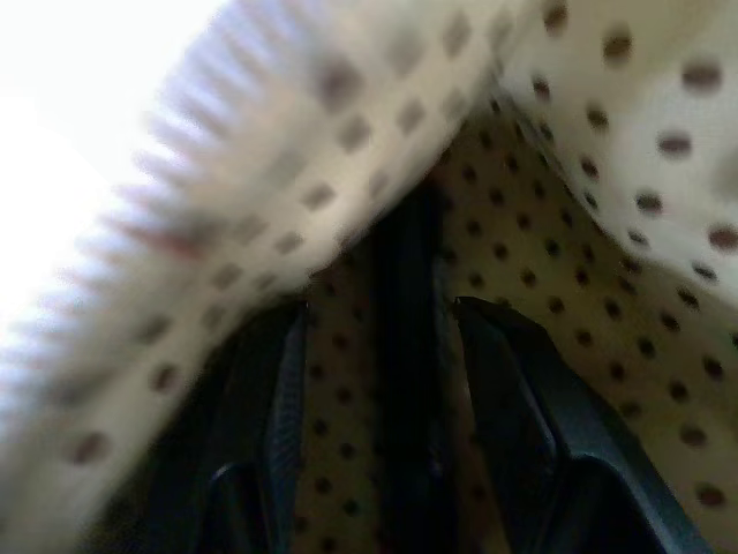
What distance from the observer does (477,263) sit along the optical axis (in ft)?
0.38

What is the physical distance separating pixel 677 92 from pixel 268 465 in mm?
75

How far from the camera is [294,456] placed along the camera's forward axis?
75 millimetres

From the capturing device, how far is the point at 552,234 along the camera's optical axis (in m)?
0.11

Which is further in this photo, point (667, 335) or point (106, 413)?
point (667, 335)

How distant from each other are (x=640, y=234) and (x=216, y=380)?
77 mm

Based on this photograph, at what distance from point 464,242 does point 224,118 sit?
7.3 cm

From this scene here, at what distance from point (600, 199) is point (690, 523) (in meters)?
0.05

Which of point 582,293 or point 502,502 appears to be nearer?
point 502,502

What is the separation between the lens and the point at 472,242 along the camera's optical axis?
0.12m

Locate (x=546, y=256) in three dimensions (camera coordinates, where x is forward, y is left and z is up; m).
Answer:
(0.109, -0.044, 0.005)

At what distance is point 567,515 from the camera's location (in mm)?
62

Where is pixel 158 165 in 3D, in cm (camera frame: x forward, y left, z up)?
(6.0, 2.7, 1.5)

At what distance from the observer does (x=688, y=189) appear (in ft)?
0.21

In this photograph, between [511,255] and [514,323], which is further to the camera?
[511,255]

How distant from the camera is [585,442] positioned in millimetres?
60

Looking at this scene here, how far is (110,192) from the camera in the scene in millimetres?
58
